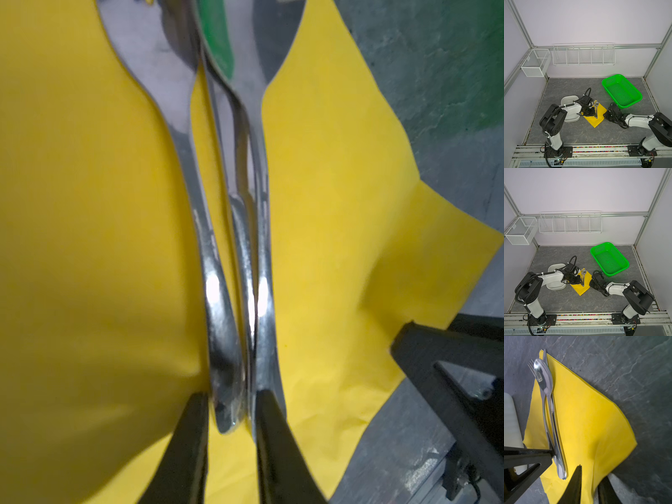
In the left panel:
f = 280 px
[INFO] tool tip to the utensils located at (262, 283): 4.2 cm
